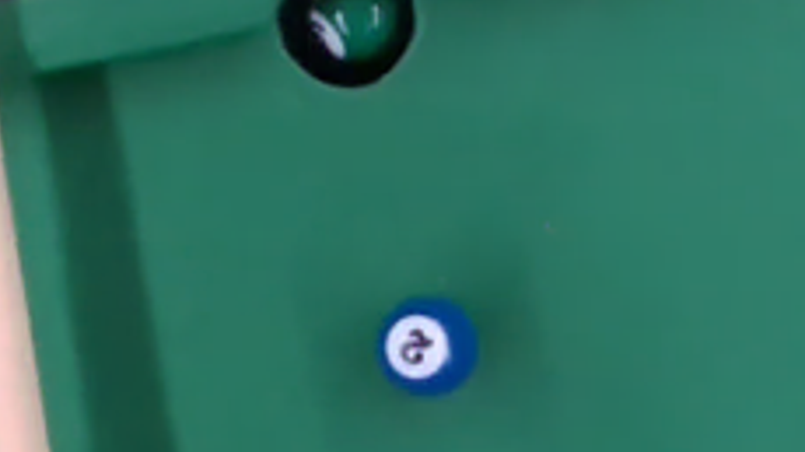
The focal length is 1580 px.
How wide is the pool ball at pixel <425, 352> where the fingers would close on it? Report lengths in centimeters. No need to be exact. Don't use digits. Two centimetres
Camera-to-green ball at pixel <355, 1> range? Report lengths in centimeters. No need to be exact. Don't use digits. Forty centimetres
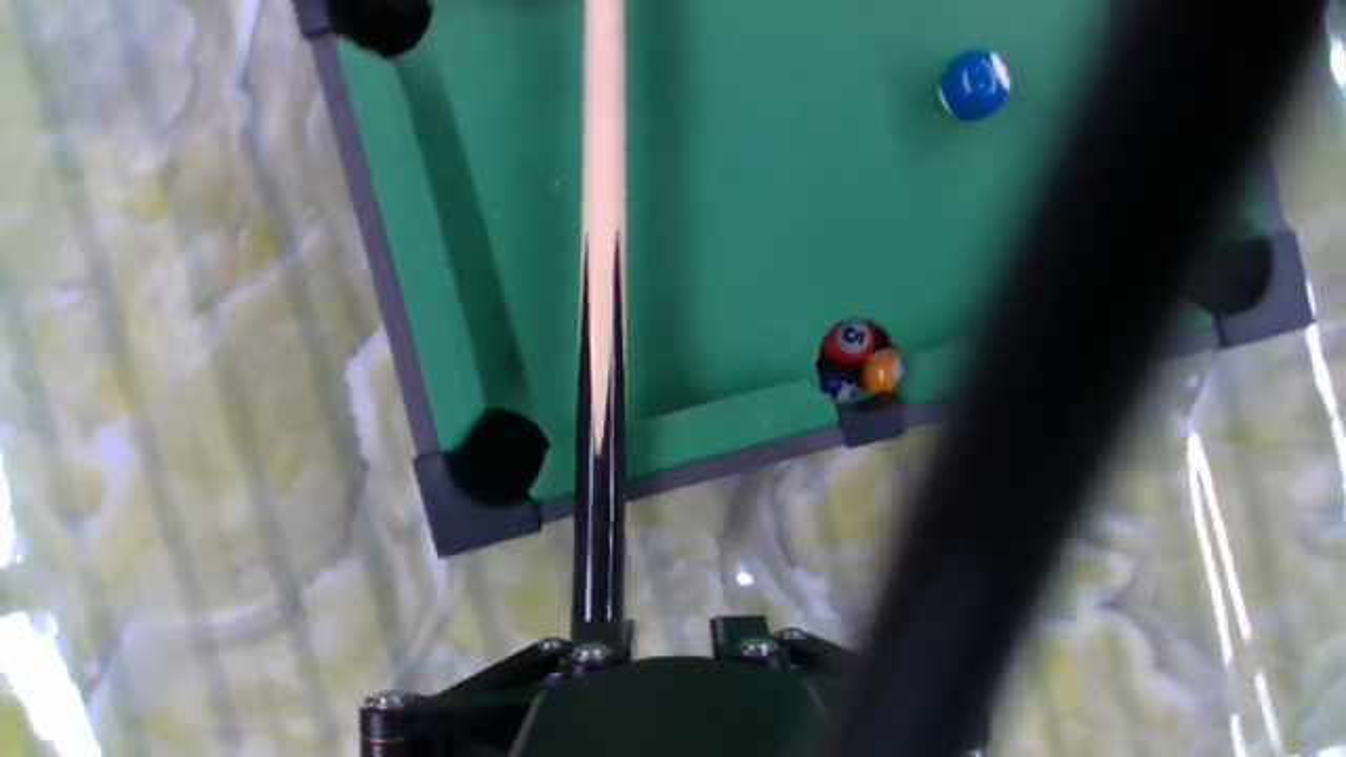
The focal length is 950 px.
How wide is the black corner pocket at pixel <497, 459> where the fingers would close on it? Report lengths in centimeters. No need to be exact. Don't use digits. Three centimetres
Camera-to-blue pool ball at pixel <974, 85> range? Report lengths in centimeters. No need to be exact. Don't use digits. Thirty-five centimetres
